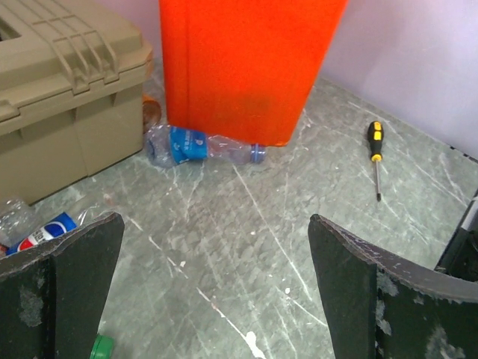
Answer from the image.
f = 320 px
[request] Judged from the camera's view, is the sentence 'the green cap near column 104, row 342 is not on the gripper's left' true or false?
[reply] false
[request] Should a centred tool travel away from or towards the left side of the frame to grab the green cap near column 104, row 342?
[reply] towards
[request] Would a line sliding down from the top of the photo reach the green cap near column 104, row 342 before the blue-labelled bottle near column 95, row 203?
[reply] no
